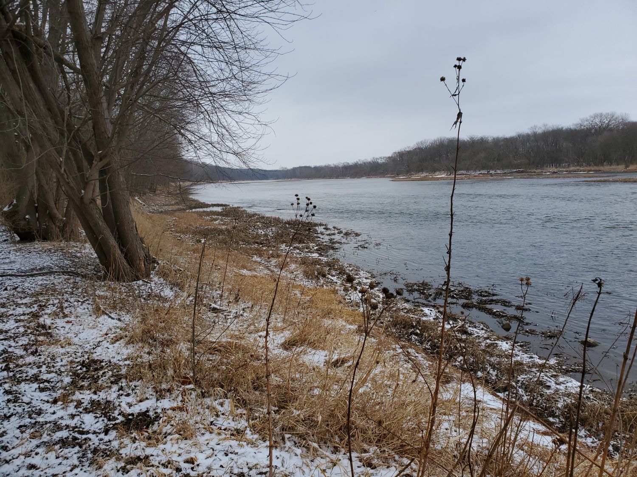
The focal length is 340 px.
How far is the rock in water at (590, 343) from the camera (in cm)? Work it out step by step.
Edges: (581, 339), (596, 346)
Physical span: about 30.9 cm
Span in pixels = sqrt((596 - 581)^2 + (346 - 339)^2) = 17 px
Distance = focal length * physical span / span in pixels = 340 * 30.9 / 17 = 618.0 cm
